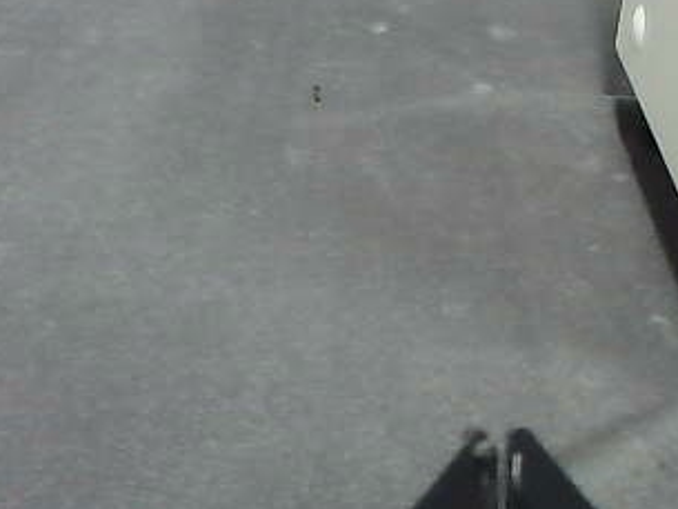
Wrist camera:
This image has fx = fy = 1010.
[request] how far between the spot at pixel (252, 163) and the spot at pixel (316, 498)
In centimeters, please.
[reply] 17.6 cm
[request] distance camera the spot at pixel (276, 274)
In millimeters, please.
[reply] 351 mm
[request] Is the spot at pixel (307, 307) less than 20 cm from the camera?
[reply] no
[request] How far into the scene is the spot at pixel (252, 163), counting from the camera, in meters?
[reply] 0.412 m
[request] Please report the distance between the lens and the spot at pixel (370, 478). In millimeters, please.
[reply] 275 mm
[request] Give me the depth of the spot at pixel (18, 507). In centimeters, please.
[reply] 27.2 cm
